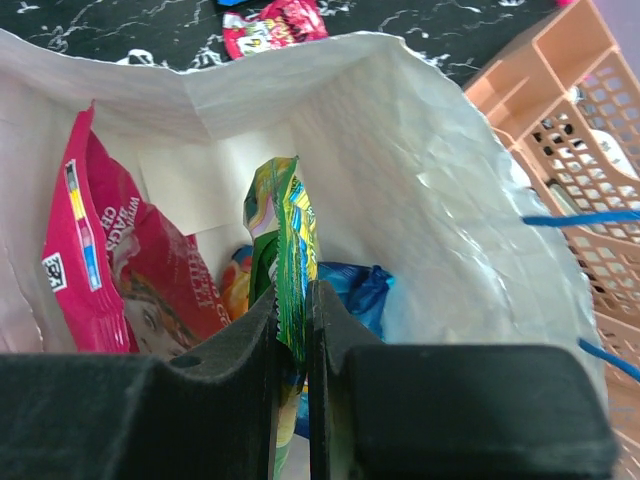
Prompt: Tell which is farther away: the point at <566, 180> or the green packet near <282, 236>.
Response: Comparing how far the point at <566, 180> and the green packet near <282, 236> are from the camera, the farther is the point at <566, 180>.

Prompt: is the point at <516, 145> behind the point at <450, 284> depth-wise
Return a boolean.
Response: true

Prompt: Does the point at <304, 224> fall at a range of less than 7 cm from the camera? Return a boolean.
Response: false

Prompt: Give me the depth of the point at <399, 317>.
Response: The camera depth at the point at <399, 317> is 34.2 cm.

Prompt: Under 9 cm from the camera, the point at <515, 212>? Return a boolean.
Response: false

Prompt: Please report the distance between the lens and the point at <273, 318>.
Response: The camera depth at the point at <273, 318> is 10.6 cm.

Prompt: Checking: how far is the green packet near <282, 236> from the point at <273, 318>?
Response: Measured in 3D, the distance from the green packet near <282, 236> to the point at <273, 318> is 4.7 cm.

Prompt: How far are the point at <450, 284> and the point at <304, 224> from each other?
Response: The point at <304, 224> lies at a distance from the point at <450, 284> of about 17.0 cm.

